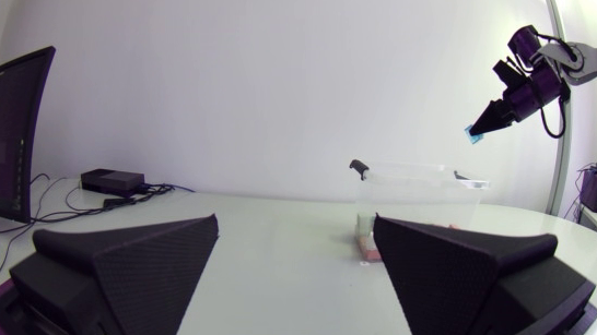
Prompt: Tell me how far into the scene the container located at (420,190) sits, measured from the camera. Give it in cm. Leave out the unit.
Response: 39.8

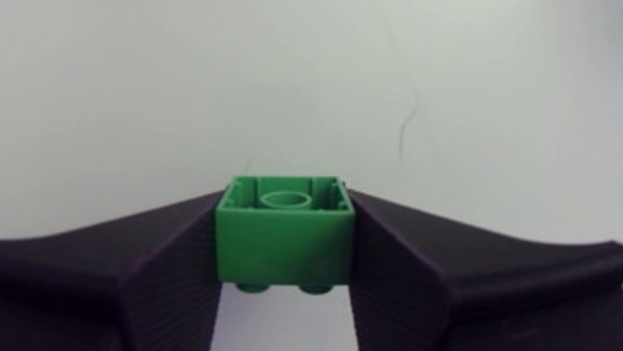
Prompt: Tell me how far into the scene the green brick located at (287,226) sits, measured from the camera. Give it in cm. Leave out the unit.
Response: 9.1

